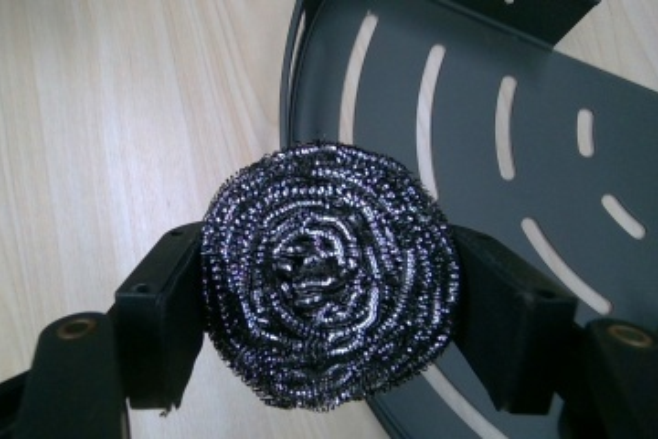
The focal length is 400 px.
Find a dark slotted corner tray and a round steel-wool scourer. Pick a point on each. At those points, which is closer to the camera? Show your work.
Dark slotted corner tray: at (571, 182), depth ≈ 19.3 cm
Round steel-wool scourer: at (331, 271), depth ≈ 6.9 cm
Depths: 6.9 < 19.3
Closer to the camera: round steel-wool scourer
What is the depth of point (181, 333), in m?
0.07
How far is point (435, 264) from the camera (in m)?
0.07
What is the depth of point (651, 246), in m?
0.18
